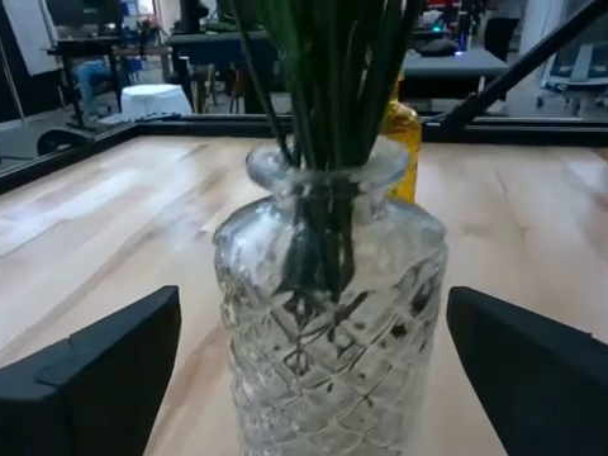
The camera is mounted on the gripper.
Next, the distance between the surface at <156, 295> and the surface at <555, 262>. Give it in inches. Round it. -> 12 inches
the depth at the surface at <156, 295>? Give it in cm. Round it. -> 10 centimetres
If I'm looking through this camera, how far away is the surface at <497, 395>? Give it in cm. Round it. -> 9 centimetres
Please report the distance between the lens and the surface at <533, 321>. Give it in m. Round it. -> 0.08 metres
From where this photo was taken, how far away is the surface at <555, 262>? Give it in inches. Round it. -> 12 inches
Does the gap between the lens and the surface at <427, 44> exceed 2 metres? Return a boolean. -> false
